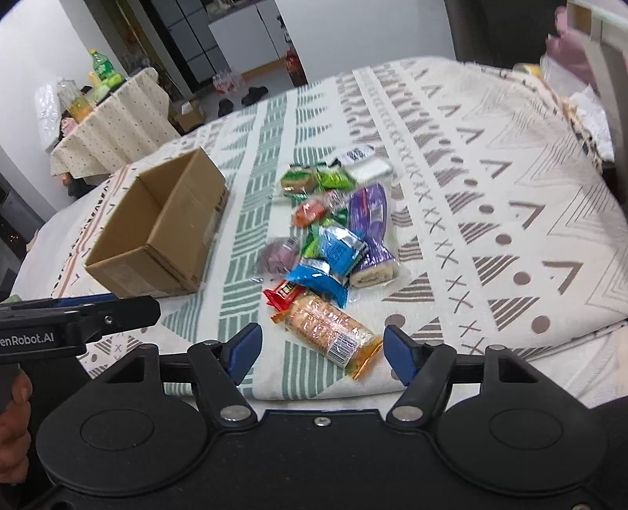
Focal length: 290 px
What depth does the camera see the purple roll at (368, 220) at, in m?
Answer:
0.29m.
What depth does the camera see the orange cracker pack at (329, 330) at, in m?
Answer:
0.24m.
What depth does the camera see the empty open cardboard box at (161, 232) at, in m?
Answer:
0.29m.
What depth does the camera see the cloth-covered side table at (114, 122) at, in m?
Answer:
0.77m.
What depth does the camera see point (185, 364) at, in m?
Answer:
0.08m.
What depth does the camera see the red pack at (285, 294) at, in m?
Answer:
0.28m.
